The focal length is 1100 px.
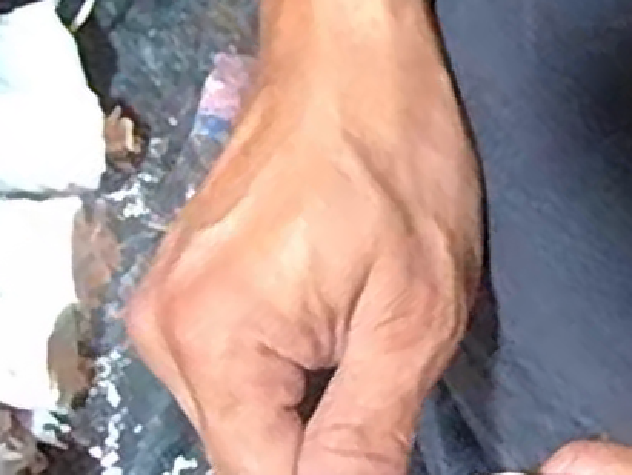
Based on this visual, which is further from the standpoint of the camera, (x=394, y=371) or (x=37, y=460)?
(x=37, y=460)

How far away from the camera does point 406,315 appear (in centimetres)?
24.2

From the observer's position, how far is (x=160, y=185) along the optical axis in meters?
0.599

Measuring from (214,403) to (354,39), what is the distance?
9.3cm

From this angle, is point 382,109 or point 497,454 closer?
point 382,109

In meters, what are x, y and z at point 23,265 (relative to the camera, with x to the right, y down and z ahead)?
(-0.144, 0.014, 0.536)

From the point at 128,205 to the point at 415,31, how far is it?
1.174 feet

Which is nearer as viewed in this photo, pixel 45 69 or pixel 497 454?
pixel 497 454

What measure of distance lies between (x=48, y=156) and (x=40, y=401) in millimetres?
128

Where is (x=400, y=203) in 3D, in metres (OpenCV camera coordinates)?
(0.018, -0.007, 0.244)

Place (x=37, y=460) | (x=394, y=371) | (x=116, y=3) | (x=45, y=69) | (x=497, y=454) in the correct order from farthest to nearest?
(x=116, y=3)
(x=45, y=69)
(x=37, y=460)
(x=497, y=454)
(x=394, y=371)

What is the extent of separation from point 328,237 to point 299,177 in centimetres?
1.7

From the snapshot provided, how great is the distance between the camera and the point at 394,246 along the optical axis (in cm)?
24.0

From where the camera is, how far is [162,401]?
21.26 inches

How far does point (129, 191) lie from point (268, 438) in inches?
14.88

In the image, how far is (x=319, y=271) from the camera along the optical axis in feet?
0.780

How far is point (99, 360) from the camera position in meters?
0.558

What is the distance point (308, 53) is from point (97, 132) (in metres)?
0.328

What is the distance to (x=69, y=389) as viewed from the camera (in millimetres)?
552

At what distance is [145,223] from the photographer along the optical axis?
59.4 centimetres

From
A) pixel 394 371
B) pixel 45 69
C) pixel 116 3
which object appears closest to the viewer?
pixel 394 371

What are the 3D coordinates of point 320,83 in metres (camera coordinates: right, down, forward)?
(0.001, -0.036, 0.262)

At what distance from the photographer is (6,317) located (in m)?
0.526
